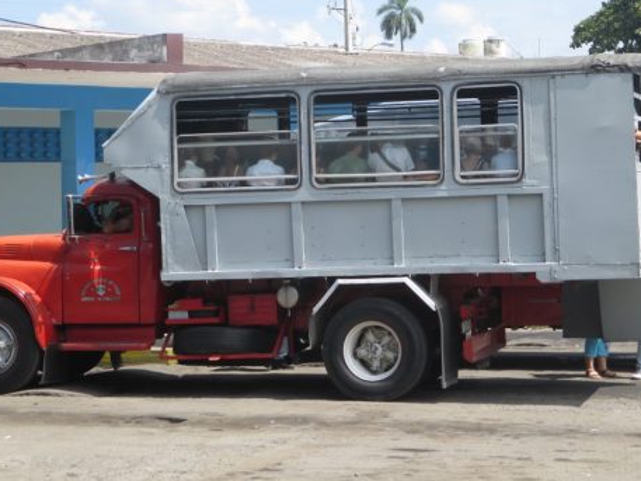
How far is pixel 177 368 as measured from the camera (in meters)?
16.2

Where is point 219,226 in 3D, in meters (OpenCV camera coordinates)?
(-0.99, -0.14, 13.32)

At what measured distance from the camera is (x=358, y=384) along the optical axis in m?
13.2

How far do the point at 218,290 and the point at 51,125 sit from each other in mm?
9756

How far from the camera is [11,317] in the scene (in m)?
13.8

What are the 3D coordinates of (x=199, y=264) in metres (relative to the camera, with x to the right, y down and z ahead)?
(-1.19, 0.24, 13.36)

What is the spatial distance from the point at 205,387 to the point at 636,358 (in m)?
5.55

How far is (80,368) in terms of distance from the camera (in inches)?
583

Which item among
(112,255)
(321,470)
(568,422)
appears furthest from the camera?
(112,255)

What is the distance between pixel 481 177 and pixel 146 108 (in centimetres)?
337

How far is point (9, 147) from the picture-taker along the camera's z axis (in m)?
22.2

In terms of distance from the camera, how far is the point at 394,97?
13150mm

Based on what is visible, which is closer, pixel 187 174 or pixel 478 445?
pixel 478 445

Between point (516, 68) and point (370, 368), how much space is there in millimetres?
3217

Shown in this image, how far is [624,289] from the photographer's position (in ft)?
42.7

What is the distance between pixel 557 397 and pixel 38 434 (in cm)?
506

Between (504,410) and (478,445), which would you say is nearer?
(478,445)

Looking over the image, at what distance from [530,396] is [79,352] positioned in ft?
15.8

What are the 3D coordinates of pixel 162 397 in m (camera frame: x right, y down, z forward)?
(-1.62, 1.60, 13.83)

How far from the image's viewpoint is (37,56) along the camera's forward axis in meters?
23.3

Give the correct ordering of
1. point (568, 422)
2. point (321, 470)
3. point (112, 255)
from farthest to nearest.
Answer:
point (112, 255)
point (568, 422)
point (321, 470)

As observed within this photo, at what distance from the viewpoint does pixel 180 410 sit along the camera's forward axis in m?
12.8
